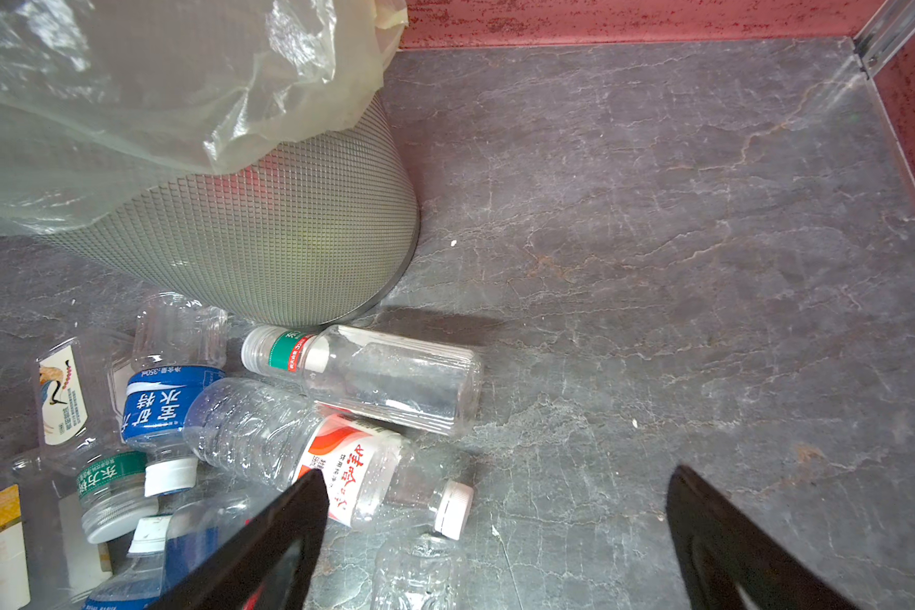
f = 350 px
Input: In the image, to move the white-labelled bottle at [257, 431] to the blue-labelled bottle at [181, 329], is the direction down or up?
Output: up
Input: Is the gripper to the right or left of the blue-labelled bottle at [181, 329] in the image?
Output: right
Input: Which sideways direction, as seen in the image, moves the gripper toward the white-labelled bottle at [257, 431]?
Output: left
